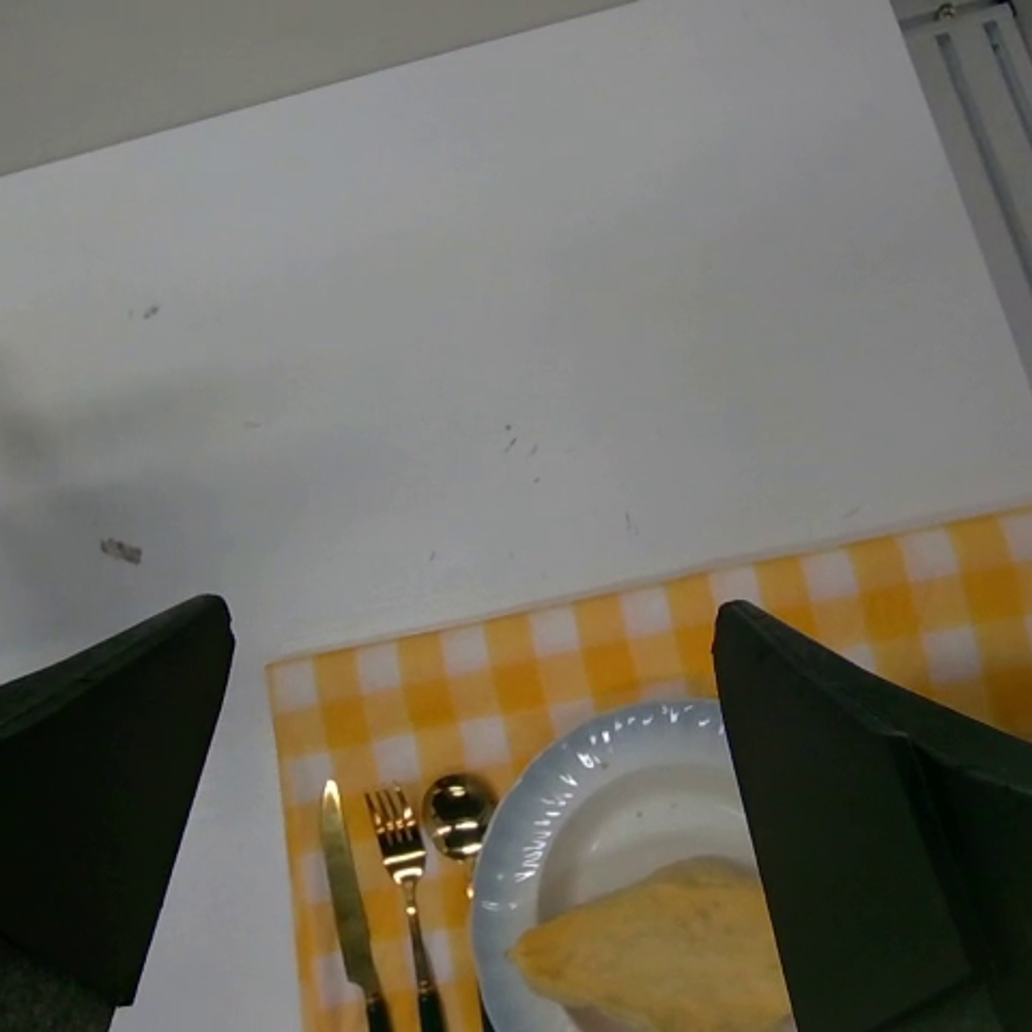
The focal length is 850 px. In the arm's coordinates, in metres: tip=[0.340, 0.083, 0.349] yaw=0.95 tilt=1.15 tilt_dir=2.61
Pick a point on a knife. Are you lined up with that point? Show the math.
Knife: at (349, 914)
Spot straight below the gripper: (611, 705)
Offset right in the picture ≈ -0.144 m
Offset up in the picture ≈ -0.110 m
Picture right, in the arm's axes = (cos(yaw), sin(yaw)) = (cos(0.95), sin(0.95)) = (0.582, 0.813)
Picture up, in the arm's axes = (-sin(yaw), cos(yaw)) = (-0.813, 0.582)
Move = offset right × picture right + offset up × picture up = -0.144 × (0.582, 0.813) + (-0.110) × (-0.813, 0.582) = (0.006, -0.181) m
Goal = tip + move = (0.340, 0.083) + (0.006, -0.181) = (0.346, -0.098) m
Length of the move = √(0.006² + (-0.181)²) = 0.181 m
Lined up (within 0.02 m)? 0.181 ≥ 0.02, so no
